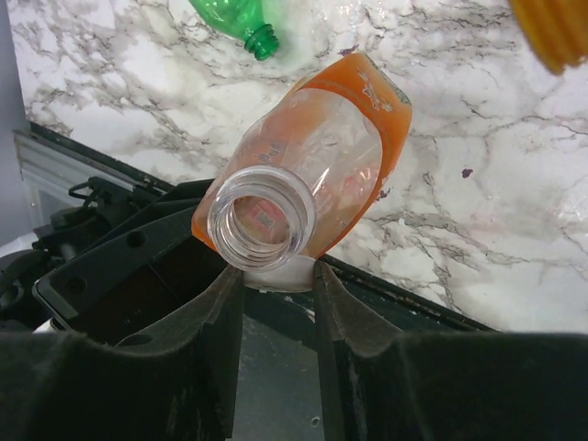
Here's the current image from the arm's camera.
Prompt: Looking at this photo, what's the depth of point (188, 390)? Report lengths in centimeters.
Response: 6.4 cm

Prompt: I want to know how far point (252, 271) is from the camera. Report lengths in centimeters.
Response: 13.6 cm

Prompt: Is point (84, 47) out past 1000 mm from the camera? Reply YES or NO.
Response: NO

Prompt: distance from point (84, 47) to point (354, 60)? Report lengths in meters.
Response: 0.476 m

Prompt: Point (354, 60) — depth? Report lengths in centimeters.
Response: 14.6 cm

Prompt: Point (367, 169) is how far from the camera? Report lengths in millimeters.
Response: 151 mm

